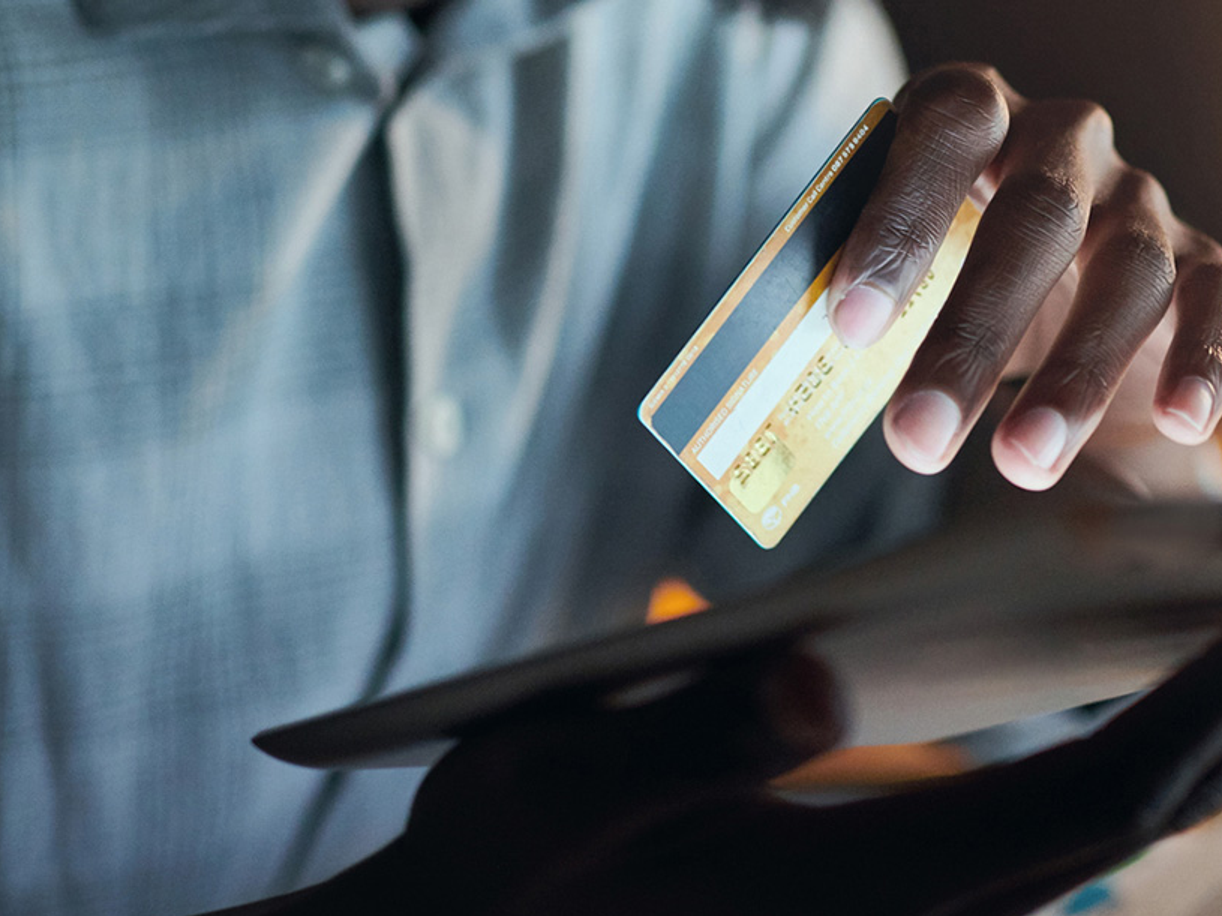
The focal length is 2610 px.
Prompt: Need to know how long the credit card at x=793, y=356 is before moving on. Use millimeters.
Response: 82 mm

Prompt: I want to know how far the credit card at x=793, y=356 is from the camera. Use millimeters.
Response: 501 mm

